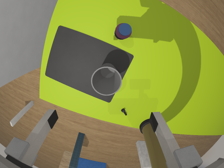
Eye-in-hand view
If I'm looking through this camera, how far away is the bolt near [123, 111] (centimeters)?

40.7 cm.

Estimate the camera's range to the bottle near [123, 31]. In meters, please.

0.221 m.

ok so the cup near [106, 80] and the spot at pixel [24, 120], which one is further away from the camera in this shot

The spot at pixel [24, 120].

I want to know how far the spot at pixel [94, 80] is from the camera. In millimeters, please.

282 mm.

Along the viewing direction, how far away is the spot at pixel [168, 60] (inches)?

13.7 in.

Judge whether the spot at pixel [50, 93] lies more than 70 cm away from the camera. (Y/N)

N.

